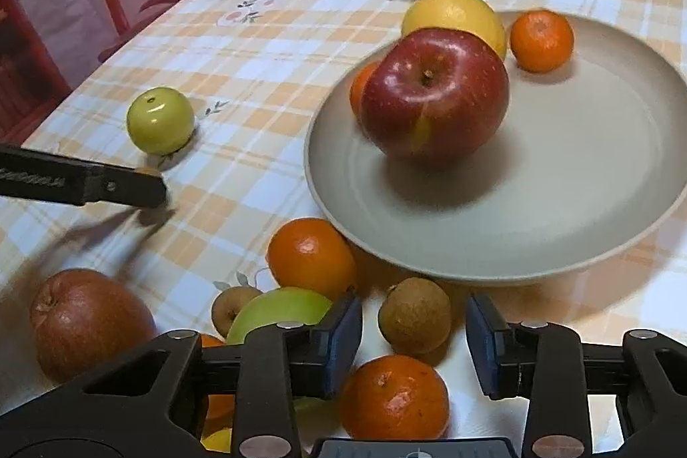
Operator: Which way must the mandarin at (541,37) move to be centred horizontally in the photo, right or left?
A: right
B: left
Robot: B
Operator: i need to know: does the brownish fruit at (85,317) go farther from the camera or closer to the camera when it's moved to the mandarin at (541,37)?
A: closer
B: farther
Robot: B
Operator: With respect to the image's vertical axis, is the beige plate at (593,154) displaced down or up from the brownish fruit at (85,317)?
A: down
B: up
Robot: B
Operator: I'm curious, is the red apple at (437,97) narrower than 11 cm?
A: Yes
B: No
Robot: A
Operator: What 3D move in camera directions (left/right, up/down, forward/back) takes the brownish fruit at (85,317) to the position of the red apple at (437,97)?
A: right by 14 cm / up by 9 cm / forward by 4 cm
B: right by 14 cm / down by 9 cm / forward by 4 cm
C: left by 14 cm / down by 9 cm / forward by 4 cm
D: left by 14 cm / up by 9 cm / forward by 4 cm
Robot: A
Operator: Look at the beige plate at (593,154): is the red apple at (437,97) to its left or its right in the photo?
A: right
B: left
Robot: B
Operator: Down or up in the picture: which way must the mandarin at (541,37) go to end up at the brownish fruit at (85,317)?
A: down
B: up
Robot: A
